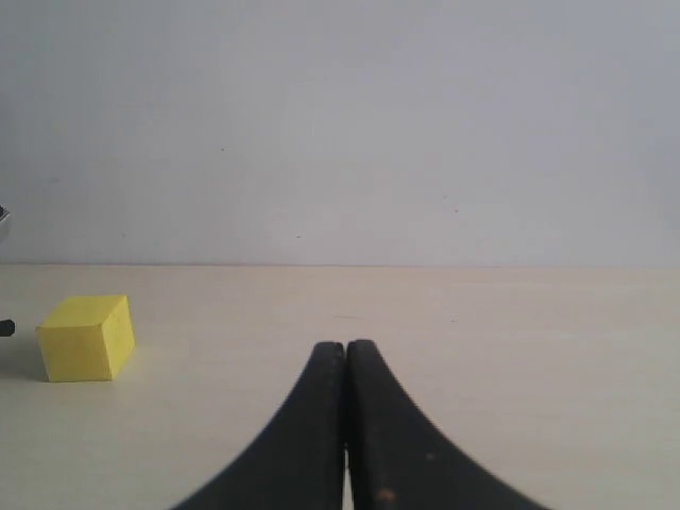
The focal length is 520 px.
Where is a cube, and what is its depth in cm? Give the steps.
Position in the image: (86, 337)
Edges: (84, 295), (87, 379)
Span in pixels = √((87 - 84)² + (379 - 295)²) = 84 px
Actual span ≈ 7.5 cm
Distance = focal length × actual span / span in pixels = 520 × 7.5 / 84 = 46.4 cm
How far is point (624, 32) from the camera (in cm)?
60.0
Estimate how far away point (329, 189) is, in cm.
66.6
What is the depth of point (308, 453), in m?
0.074
